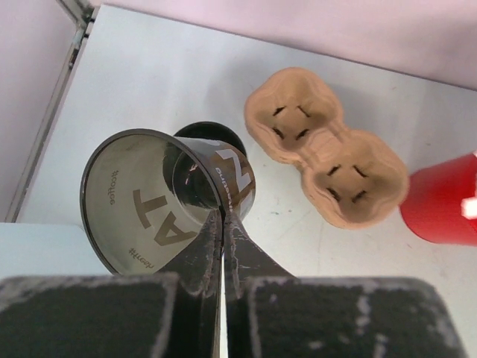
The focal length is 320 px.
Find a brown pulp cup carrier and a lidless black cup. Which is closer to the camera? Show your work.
Brown pulp cup carrier: at (354, 171), depth ≈ 41.4 cm
Lidless black cup: at (161, 178), depth ≈ 20.2 cm
Depths: 20.2 < 41.4
Closer to the camera: lidless black cup
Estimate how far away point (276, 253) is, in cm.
44.6
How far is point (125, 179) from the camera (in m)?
0.181
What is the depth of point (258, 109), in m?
0.412
